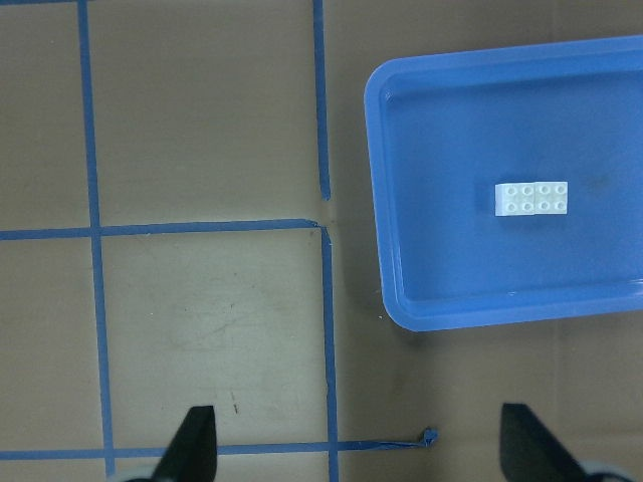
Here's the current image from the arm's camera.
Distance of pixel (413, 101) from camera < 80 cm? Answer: yes
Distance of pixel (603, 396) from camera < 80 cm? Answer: yes
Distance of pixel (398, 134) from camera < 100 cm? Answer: yes
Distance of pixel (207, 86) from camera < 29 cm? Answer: no
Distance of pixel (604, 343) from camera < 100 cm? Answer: yes
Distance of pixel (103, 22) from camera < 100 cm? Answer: yes
